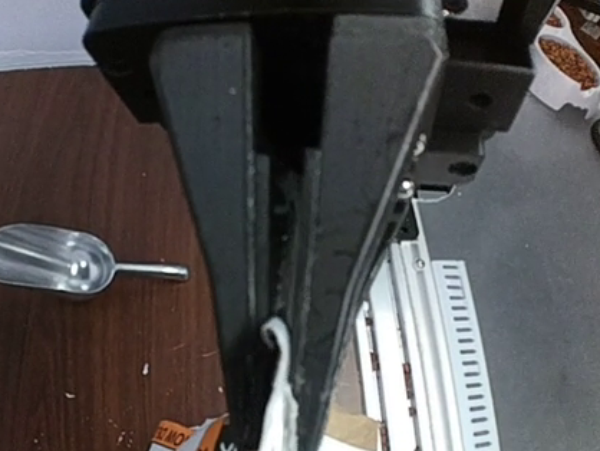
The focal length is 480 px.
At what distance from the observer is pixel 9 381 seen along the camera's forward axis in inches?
13.37

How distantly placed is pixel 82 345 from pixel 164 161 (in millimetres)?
203

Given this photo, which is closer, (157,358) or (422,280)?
(157,358)

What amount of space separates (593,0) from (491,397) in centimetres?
100.7

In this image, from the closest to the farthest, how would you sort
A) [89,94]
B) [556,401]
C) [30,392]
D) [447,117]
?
1. [447,117]
2. [30,392]
3. [556,401]
4. [89,94]

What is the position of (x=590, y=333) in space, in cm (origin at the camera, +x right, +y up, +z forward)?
(33.2, -11.5, 47.3)

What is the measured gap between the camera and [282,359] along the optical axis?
0.255 feet

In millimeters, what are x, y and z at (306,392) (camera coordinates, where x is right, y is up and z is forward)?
(1, -28, 79)

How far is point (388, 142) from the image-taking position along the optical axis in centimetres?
7.6

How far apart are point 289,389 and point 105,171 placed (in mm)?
437

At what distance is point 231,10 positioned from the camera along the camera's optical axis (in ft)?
0.27

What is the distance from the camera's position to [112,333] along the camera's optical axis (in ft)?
1.25

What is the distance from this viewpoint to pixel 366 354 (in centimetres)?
41.5

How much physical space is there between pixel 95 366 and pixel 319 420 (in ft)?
1.12

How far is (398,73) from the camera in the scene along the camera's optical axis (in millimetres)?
76

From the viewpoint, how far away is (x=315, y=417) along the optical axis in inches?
3.13

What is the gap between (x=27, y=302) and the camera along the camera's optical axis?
378 millimetres

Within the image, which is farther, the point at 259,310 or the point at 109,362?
the point at 109,362

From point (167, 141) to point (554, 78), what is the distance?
54.8 centimetres

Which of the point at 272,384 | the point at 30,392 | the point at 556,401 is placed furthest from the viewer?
the point at 556,401

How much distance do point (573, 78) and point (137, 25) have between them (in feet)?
2.40

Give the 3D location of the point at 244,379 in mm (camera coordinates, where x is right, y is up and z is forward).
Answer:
(-9, -27, 80)

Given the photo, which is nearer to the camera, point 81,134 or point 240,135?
point 240,135
